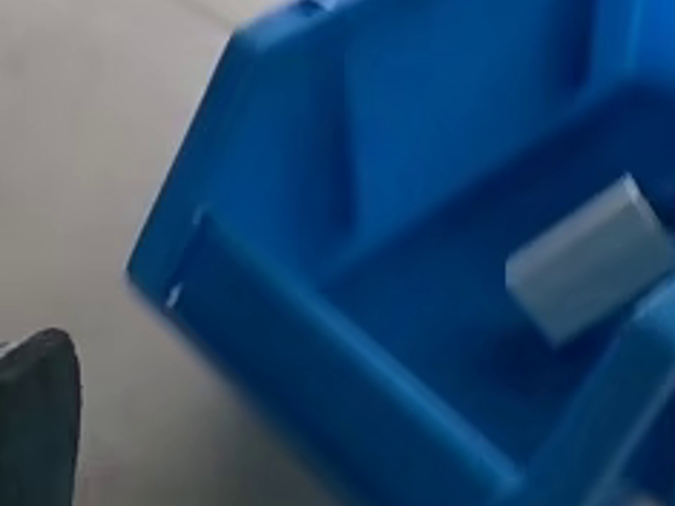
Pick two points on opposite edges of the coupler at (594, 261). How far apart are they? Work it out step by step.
Physical span: about 3.5 cm
Opposite edges: (524, 310), (656, 218)
Span in the image = sqrt((656 - 524)^2 + (310 - 218)^2) = 161 px
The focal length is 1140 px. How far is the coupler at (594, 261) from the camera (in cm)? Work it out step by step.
Depth = focal length * physical span / span in the image = 1140 * 3.5 / 161 = 24.8 cm
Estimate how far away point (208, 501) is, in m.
0.25
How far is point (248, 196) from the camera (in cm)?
24.4
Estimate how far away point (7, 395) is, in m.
0.08
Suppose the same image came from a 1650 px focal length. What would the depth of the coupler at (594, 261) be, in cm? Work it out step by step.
Depth = focal length * physical span / span in the image = 1650 * 3.5 / 161 = 35.9 cm
